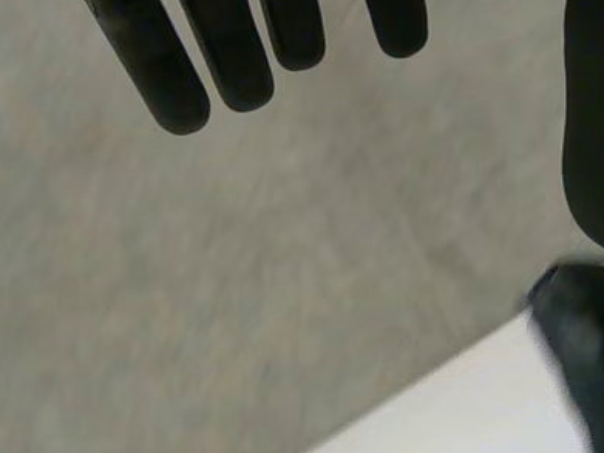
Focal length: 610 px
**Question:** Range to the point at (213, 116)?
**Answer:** 67.2 cm.

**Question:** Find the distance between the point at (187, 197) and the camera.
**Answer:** 67.0 cm.

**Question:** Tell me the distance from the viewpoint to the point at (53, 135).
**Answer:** 65.2 cm.

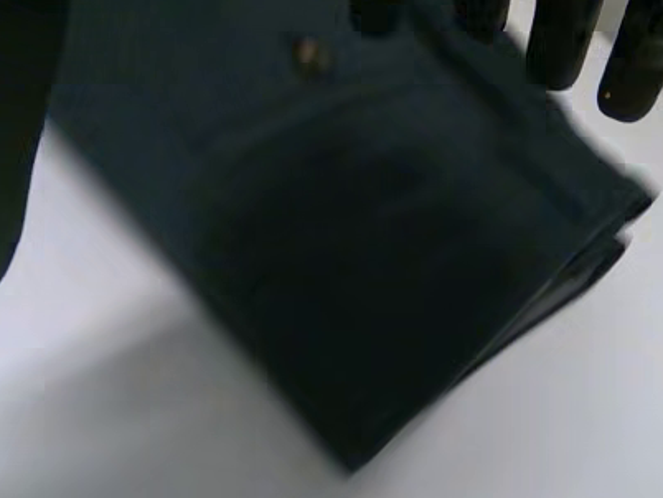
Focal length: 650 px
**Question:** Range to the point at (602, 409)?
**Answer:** 27.2 cm.

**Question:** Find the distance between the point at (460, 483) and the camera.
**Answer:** 21.9 cm.

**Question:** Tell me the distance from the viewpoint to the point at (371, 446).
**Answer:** 21.9 cm.

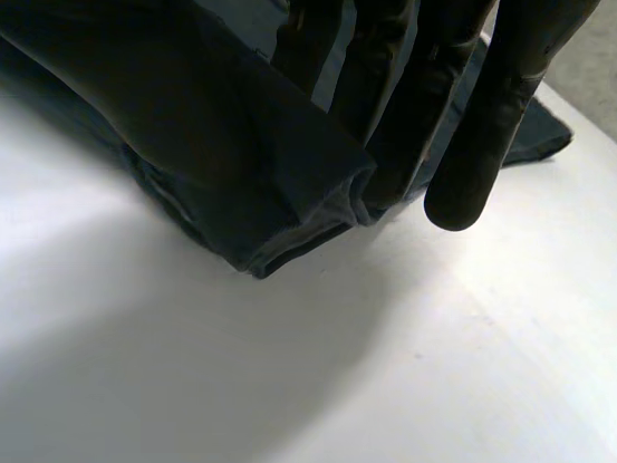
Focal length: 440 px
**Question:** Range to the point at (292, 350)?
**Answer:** 14.2 cm.

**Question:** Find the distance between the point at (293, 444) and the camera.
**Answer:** 12.3 cm.

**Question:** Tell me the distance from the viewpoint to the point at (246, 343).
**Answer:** 13.8 cm.

